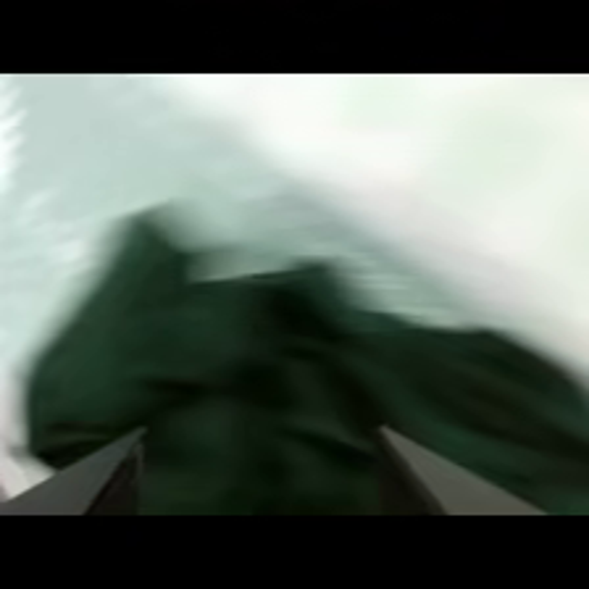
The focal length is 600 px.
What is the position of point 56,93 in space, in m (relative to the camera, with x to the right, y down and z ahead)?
(-0.160, -0.188, 0.484)

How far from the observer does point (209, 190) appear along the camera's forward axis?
401 mm

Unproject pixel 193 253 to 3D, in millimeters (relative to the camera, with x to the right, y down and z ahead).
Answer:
(-42, -50, 407)

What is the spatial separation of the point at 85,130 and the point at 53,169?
4.6cm

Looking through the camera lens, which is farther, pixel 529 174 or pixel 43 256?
pixel 43 256

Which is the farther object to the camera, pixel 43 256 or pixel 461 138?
pixel 43 256

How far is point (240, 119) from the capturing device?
1.251 feet

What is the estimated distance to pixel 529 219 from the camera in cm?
28.3

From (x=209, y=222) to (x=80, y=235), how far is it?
130 millimetres

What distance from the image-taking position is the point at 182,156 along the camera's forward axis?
1.351ft

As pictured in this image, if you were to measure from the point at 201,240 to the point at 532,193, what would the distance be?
0.207m

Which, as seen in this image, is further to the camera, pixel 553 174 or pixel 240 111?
pixel 240 111

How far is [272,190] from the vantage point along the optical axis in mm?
371

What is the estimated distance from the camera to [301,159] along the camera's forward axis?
0.357 m

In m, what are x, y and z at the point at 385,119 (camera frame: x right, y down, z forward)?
(0.069, -0.111, 0.323)

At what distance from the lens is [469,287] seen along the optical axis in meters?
0.305

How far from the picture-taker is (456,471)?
0.515ft

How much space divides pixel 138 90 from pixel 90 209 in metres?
0.096

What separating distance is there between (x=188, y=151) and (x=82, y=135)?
0.111 m

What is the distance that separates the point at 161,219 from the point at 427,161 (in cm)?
19.2

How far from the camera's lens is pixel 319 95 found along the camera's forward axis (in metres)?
0.347
